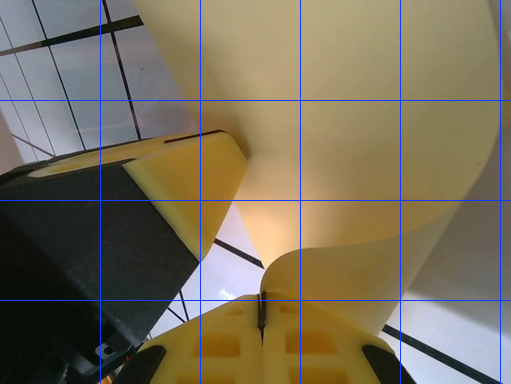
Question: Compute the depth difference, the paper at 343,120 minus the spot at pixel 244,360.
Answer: 2.1 centimetres

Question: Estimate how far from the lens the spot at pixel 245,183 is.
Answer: 12.0 centimetres

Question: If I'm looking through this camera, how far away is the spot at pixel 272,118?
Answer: 9.8 centimetres

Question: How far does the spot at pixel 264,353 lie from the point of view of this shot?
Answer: 6.2 centimetres

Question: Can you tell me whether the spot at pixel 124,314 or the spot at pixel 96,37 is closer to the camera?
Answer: The spot at pixel 124,314

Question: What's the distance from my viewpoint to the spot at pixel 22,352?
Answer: 8.3 centimetres

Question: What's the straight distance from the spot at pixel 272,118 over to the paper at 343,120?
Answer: 2.5 centimetres

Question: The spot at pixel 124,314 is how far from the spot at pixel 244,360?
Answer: 4.6 centimetres

